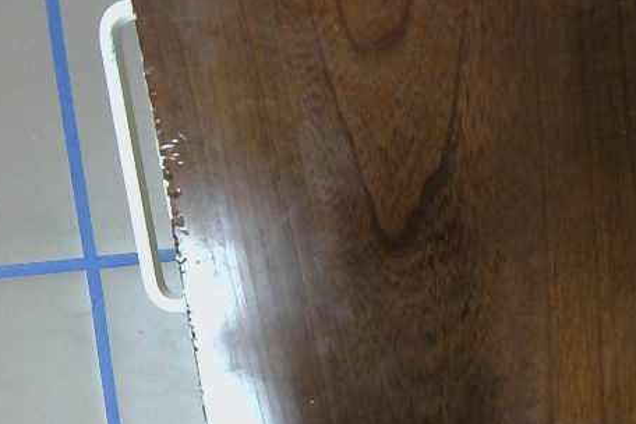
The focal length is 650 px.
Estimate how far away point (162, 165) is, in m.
0.295
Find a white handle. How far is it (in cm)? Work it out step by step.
Pixel: (137, 156)
Edges: (113, 5), (166, 310)
Span in pixels = √((166 - 113)² + (310 - 5)²) = 310 px
True span ≈ 16.7 cm
Distance from the camera = focal length × true span / span in pixels = 650 × 16.7 / 310 = 35.0 cm
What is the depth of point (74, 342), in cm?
51.8
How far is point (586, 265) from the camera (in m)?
0.306
